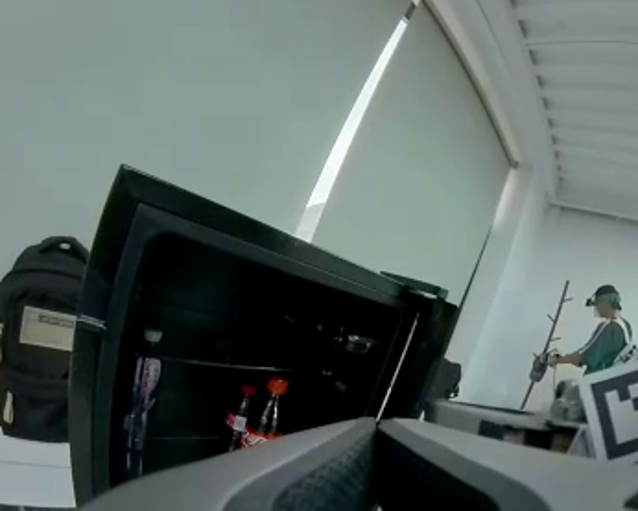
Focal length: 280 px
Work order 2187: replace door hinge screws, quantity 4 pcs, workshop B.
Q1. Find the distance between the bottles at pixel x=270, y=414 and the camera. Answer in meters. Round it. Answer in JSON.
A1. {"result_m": 0.4}

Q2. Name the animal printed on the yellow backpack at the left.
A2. The backpack is black, with no animal visible.

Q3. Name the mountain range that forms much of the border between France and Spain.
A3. The Pyrenees

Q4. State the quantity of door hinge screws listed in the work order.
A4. The work order lists 4 pcs of door hinge screws.

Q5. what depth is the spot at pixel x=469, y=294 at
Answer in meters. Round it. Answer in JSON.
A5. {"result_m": 2.3}

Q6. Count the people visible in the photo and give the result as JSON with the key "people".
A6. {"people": 1}

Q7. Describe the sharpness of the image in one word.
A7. Soft

